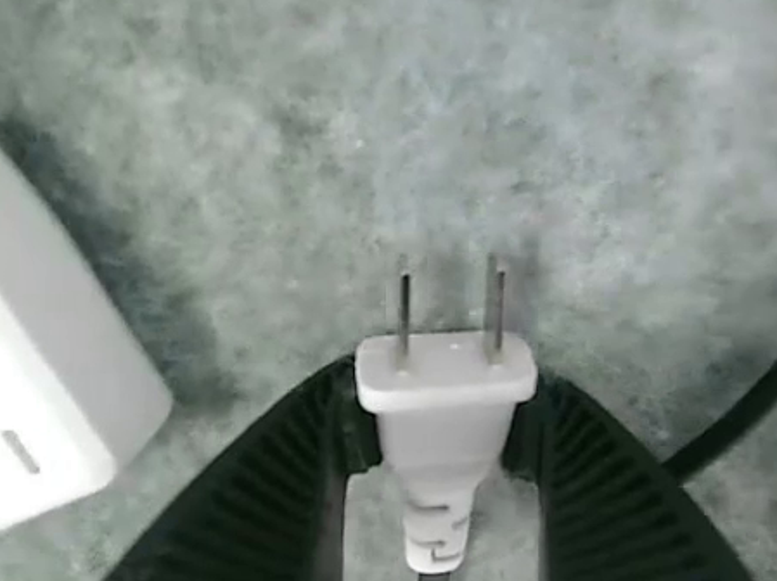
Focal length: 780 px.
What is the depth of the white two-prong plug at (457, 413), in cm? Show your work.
Physical size ≈ 2.2 cm
Opposite edges: (379, 437), (533, 390)
Size in the image = √((533 - 379)² + (437 - 390)²) = 161 px
Depth = focal length × physical size / size in the image = 780 × 2.2 / 161 = 10.7 cm
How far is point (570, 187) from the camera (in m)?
0.10
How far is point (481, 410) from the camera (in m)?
0.10
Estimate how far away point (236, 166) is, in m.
0.10
